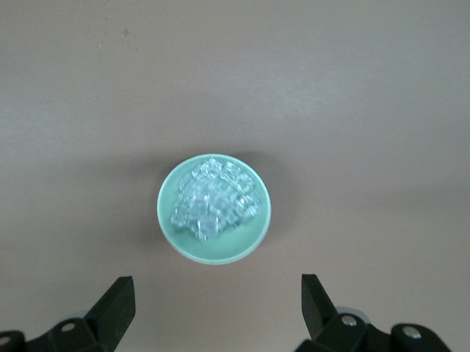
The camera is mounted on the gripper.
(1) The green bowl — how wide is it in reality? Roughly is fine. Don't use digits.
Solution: Thirteen centimetres.
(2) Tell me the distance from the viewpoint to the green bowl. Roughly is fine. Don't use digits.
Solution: Thirty-six centimetres.
